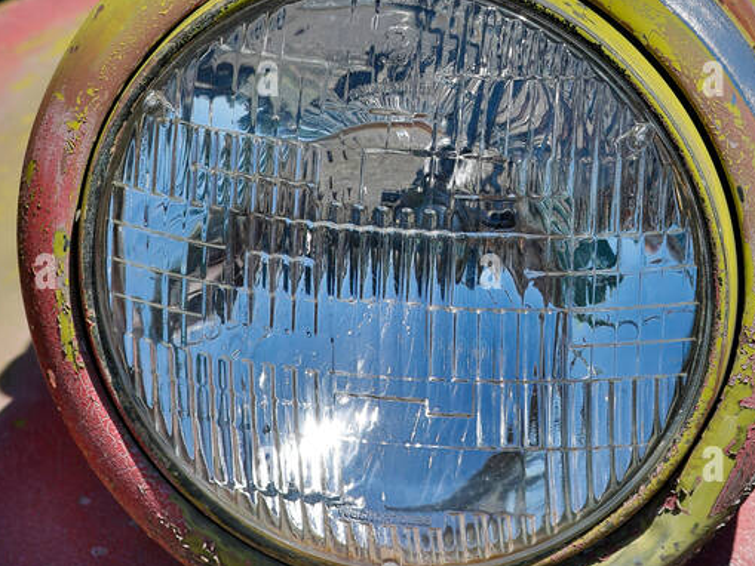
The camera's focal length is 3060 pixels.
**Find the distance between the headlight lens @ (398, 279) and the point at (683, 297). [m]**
The distance of the headlight lens @ (398, 279) from the point at (683, 297) is about 0.080 meters.

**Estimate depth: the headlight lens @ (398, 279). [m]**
In this image, the depth of the headlight lens @ (398, 279) is roughly 0.847 meters.

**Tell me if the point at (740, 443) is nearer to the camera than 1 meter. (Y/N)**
Y

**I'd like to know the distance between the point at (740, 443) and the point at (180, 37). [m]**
Taking depth into account, the point at (740, 443) and the point at (180, 37) are 0.195 meters apart.

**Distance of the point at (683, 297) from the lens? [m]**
From the viewpoint of this photo, the point at (683, 297) is 0.850 meters away.

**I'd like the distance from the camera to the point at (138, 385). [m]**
Measured from the camera, the point at (138, 385) is 0.874 meters away.

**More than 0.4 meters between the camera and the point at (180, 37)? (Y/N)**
Y

